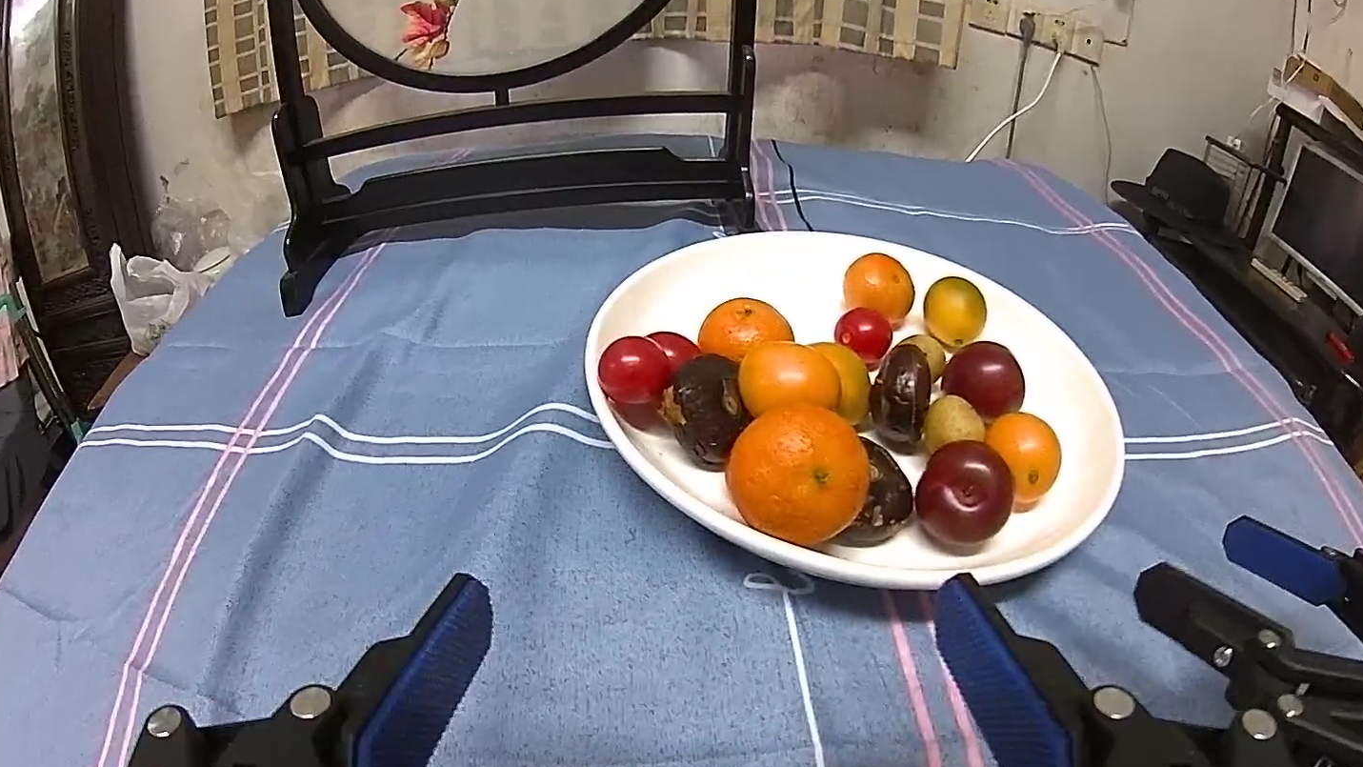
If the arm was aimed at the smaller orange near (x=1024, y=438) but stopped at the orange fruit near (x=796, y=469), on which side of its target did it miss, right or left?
left

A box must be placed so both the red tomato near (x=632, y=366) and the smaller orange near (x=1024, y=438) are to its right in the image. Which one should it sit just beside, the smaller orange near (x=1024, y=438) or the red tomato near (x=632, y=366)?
the red tomato

